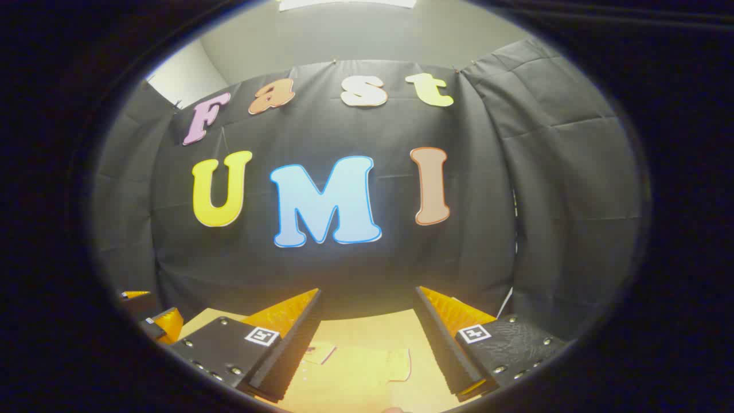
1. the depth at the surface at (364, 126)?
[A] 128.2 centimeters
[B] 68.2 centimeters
B
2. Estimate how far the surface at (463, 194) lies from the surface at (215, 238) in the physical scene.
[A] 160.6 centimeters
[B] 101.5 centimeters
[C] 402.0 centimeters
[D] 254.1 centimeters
B
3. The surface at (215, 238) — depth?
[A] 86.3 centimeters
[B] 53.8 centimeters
B
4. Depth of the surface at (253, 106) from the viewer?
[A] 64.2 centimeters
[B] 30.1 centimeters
A
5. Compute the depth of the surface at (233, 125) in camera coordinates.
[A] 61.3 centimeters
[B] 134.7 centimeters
A
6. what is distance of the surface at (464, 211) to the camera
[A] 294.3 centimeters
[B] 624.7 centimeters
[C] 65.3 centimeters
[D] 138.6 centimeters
C
